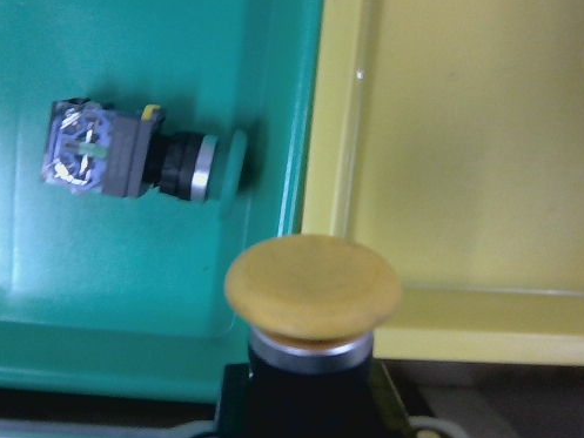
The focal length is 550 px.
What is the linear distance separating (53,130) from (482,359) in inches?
8.16

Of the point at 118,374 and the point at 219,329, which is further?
the point at 219,329

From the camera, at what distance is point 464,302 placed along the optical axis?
0.874 feet

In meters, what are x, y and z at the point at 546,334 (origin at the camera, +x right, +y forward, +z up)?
(0.115, 0.254, -0.052)

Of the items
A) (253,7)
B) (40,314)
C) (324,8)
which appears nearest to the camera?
(324,8)

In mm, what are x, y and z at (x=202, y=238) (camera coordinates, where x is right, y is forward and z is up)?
(-42, 254, -9)

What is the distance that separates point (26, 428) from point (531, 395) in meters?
0.244

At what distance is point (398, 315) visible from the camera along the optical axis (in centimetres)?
25.2

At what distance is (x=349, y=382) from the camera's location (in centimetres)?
12.7

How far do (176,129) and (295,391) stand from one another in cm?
14.9

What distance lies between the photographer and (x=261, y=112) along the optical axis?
239 millimetres

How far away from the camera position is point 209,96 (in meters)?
0.239

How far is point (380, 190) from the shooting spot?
0.843 feet

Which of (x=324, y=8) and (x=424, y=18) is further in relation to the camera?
(x=424, y=18)

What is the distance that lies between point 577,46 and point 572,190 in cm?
6.7

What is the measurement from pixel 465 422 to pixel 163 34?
220mm

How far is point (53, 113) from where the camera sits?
20.7 cm

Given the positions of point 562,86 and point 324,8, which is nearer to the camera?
point 324,8

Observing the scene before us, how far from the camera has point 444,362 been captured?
0.285m

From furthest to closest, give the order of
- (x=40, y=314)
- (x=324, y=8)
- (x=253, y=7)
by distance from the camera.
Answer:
(x=40, y=314)
(x=253, y=7)
(x=324, y=8)

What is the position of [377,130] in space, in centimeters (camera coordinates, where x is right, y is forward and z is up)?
(3.9, 25.0, 4.0)

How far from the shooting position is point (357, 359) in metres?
0.127

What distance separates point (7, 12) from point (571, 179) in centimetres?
26.5
